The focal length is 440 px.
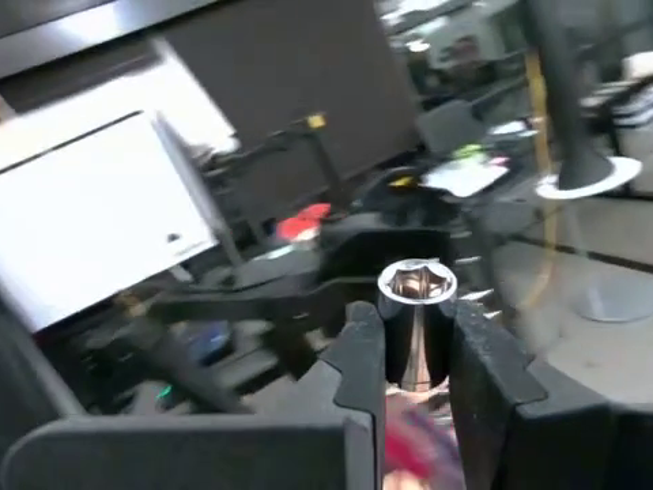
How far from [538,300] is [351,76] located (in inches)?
84.15

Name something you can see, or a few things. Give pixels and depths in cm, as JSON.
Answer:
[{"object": "silver socket", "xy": [416, 316], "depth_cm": 8.8}]

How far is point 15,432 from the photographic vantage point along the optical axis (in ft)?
7.843

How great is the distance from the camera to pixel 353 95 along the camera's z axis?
3.396 m

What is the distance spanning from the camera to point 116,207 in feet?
8.545

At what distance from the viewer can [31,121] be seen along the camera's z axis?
2872 mm

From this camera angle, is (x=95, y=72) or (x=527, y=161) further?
(x=95, y=72)

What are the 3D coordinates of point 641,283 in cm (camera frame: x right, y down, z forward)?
(158.8, 19.6, 206.2)

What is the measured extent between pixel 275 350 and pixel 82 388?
2.521 metres

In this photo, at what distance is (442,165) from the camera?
8.250 ft

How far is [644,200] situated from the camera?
281.4cm

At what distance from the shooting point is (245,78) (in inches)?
125.55

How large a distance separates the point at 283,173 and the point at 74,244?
4.743 feet

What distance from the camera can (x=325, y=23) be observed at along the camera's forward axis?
10.794ft

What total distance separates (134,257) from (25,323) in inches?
27.81

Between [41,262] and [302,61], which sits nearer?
[41,262]

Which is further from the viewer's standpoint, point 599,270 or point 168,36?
point 168,36

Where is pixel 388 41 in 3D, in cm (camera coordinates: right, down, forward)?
(49.0, -159.4, 341.4)
